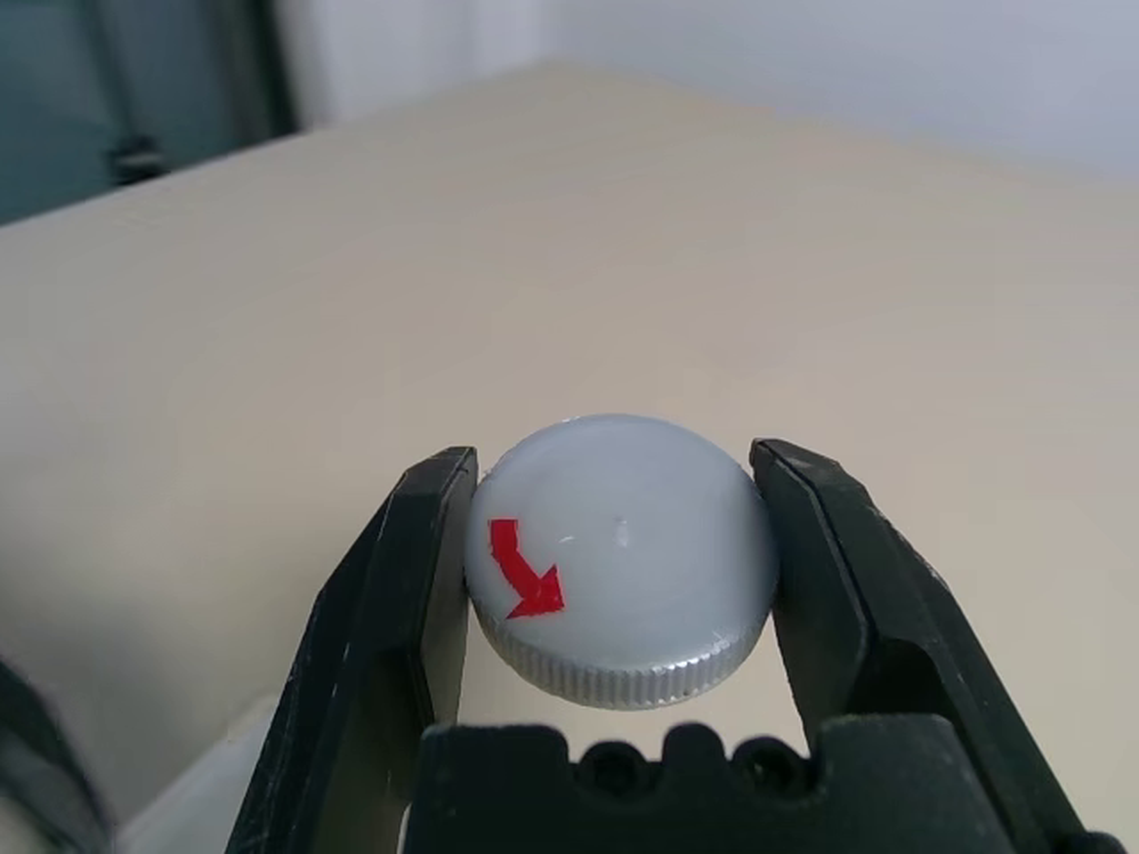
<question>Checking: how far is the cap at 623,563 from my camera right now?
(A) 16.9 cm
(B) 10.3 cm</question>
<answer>B</answer>
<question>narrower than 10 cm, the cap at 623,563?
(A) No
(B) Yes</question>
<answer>B</answer>
